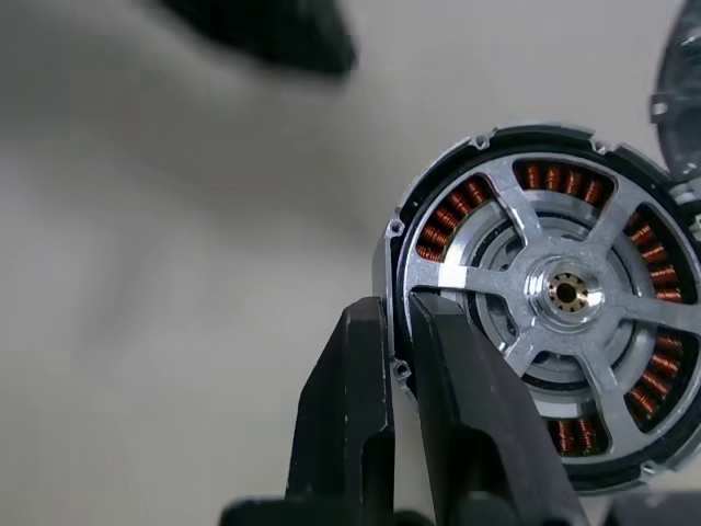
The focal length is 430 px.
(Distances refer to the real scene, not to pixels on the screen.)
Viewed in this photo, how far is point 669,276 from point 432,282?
5.7cm

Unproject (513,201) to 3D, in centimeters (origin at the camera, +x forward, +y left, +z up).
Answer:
(10.1, -3.9, 1.4)

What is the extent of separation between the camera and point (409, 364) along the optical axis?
0.094 metres

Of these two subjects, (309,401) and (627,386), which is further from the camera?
(627,386)

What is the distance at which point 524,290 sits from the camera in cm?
9.8

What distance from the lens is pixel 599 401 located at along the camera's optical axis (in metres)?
0.095

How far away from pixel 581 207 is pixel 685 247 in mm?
25

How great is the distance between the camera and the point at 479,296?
0.101 metres

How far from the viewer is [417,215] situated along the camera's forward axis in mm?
102

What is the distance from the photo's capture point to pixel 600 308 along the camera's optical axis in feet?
0.319

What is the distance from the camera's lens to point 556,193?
103 mm

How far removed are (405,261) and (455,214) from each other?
0.017 m

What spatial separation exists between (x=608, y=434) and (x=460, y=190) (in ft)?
0.208

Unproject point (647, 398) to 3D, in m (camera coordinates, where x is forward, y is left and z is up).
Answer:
(0.097, -0.069, -0.031)

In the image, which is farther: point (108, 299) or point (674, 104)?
point (108, 299)

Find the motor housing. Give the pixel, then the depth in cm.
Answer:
(547, 297), 9.7 cm

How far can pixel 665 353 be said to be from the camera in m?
0.100

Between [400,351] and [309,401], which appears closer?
[309,401]
